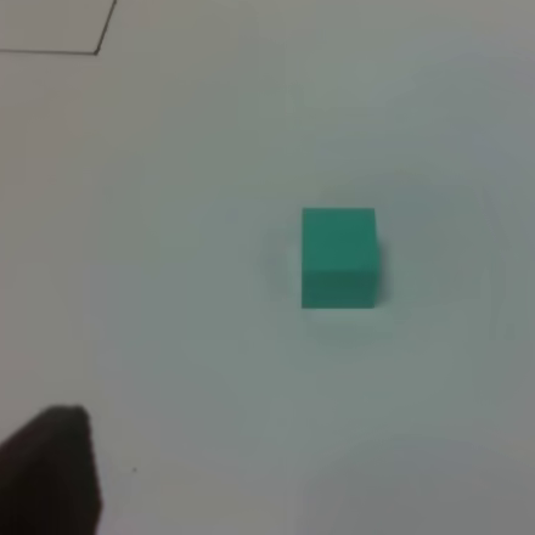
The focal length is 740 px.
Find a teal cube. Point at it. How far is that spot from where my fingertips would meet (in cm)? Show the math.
Where the fingertips would meet: pixel (333, 428), depth ≈ 12.0 cm
Teal cube: pixel (342, 252), depth ≈ 38.7 cm
Forward = object depth - fingertip depth = 38.7 - 12.0 = 26.7 cm
Right of the fingertips ≈ 1.0 cm
Down from the fingertips ≈ -2.6 cm
Total distance = √(forward² + right² + down²) = √(26.7² + 1.0² + (-2.6)²) = 26.8 cm
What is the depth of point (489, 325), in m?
0.405
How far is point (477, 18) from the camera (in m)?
0.571
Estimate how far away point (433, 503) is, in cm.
34.5
